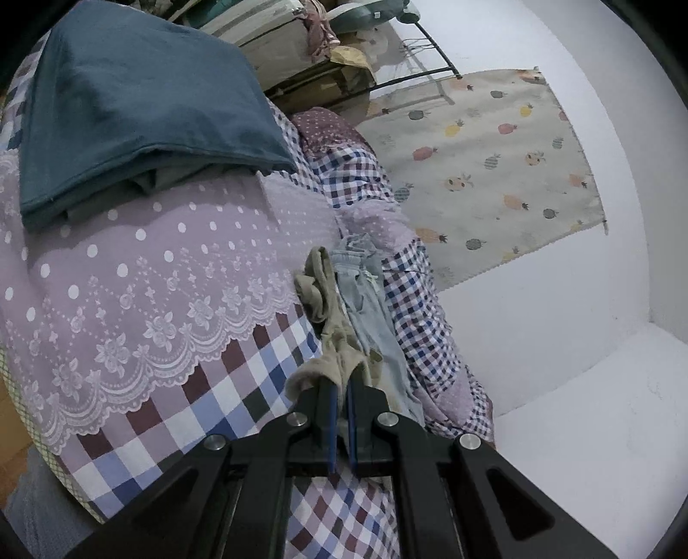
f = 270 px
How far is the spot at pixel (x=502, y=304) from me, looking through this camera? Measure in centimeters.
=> 137.1 centimeters
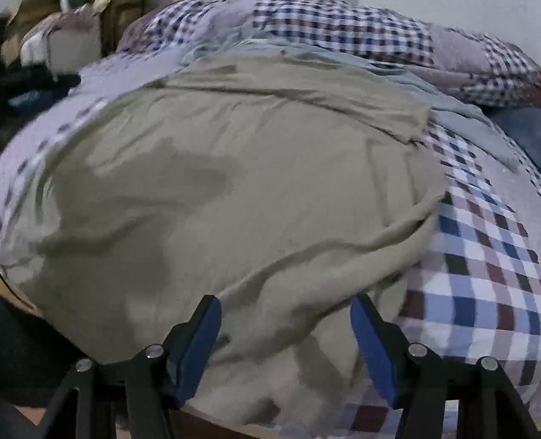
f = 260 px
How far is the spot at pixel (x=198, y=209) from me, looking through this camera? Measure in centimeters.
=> 19.7 centimeters
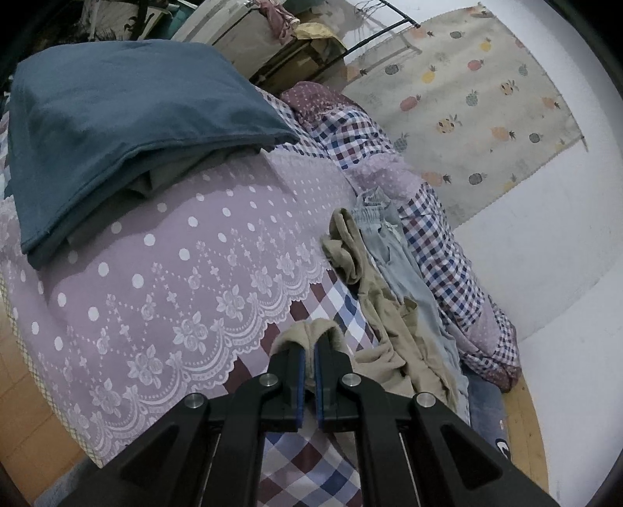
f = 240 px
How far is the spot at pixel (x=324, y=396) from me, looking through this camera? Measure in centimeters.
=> 7.4 centimeters
